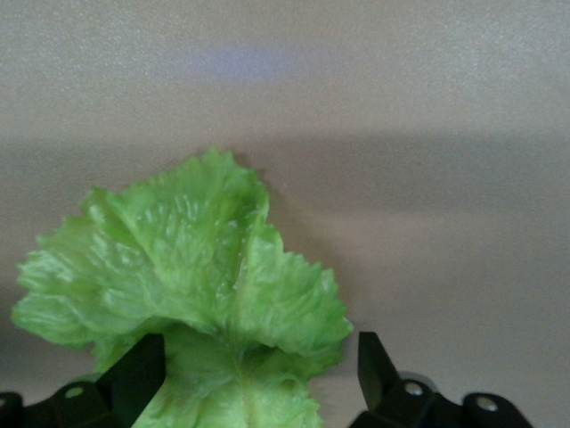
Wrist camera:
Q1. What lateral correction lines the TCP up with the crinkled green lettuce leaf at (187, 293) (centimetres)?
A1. Left: 3 centimetres.

